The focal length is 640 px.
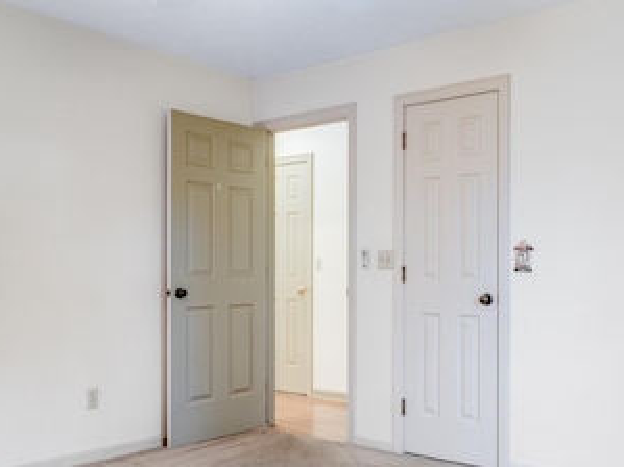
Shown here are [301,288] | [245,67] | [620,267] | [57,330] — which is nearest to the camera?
[620,267]

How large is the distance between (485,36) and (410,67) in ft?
1.66

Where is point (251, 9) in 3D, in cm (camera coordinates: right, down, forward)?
(-29, -113, 344)

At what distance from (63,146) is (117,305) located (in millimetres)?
944

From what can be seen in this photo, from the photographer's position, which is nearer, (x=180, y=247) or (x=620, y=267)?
(x=620, y=267)

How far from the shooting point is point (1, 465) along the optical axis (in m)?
3.41

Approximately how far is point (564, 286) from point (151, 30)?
2.68 m

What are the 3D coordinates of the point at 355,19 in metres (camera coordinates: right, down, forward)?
(0.25, -1.13, 3.52)

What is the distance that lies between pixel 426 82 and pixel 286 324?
3.06m

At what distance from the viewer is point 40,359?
3.59 m

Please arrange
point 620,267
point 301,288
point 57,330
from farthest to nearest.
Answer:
point 301,288
point 57,330
point 620,267

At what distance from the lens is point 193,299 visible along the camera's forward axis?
4.22 metres

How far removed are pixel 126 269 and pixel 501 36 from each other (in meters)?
2.56

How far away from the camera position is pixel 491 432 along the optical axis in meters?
3.38

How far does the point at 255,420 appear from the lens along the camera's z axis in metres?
4.52

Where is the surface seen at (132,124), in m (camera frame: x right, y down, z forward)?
(-1.05, -0.64, 4.09)

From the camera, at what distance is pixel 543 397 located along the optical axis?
10.5 feet

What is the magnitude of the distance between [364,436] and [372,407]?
0.20m

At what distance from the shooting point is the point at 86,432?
12.3ft

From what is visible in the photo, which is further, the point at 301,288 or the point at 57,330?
the point at 301,288

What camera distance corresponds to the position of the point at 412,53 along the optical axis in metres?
3.88

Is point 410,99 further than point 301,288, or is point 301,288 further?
point 301,288

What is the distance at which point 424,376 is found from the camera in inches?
146
